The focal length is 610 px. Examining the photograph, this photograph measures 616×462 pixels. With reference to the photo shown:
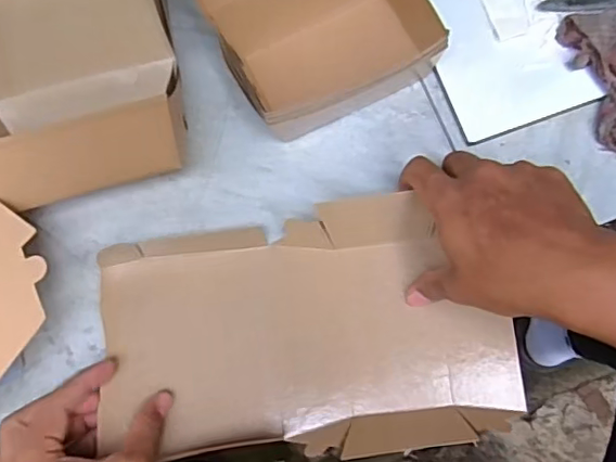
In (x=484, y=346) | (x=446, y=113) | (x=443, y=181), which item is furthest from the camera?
(x=446, y=113)

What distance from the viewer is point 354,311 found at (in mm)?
437

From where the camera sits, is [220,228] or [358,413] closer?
[358,413]

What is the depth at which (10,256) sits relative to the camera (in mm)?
407

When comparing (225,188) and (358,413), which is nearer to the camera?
(358,413)

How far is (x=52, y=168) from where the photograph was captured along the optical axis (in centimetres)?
42.5

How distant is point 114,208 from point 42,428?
0.578 feet

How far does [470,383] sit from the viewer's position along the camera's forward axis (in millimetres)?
417

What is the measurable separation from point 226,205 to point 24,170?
136 mm

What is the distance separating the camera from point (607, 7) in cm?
45.6

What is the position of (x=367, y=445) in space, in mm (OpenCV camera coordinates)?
(39, 139, 387)

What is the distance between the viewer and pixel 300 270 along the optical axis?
447 mm

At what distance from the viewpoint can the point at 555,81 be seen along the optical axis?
45.4 centimetres

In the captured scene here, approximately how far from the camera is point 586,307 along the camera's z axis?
306 millimetres

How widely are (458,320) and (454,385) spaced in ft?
0.15

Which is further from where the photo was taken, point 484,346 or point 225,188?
point 225,188

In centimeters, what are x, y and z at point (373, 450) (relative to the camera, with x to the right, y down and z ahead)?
(4.3, 14.2, 38.4)

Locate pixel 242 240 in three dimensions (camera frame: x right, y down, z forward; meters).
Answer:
(-0.048, 0.008, 0.465)

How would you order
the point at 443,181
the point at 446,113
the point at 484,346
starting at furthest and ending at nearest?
the point at 446,113 > the point at 484,346 > the point at 443,181

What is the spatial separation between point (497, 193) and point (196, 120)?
25.4 cm

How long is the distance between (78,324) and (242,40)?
9.60 inches

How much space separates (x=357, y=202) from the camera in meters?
0.43

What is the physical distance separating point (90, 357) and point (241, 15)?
272 mm
